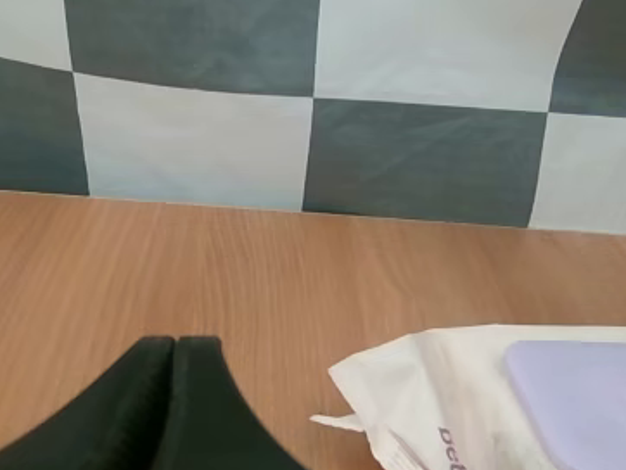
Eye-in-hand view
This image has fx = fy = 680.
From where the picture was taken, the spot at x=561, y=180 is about 470 mm away.
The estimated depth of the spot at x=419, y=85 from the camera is 435 mm.
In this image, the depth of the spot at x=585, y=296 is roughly 420 mm.
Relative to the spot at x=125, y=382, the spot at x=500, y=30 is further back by 317 mm.
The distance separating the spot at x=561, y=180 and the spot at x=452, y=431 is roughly 276 mm.
